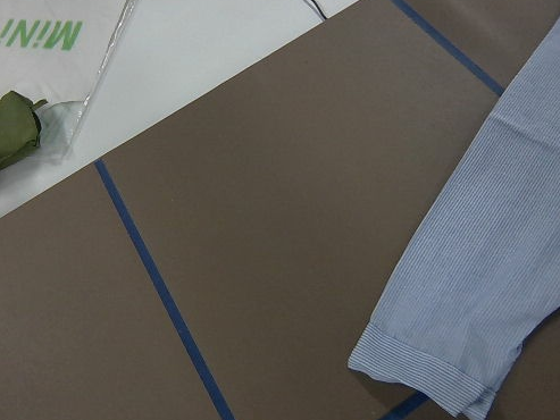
depth to the surface at 78,295 - 53.8 cm
depth to the surface at 140,389 - 48.3 cm
depth to the surface at 370,132 - 55.5 cm
depth to the surface at 331,1 - 79.3 cm
depth to the surface at 228,392 - 46.7 cm
depth to the surface at 237,223 - 53.9 cm
line length the surface at 331,1 to the surface at 237,223 - 43.2 cm
depth at the surface at 43,76 - 83.8 cm
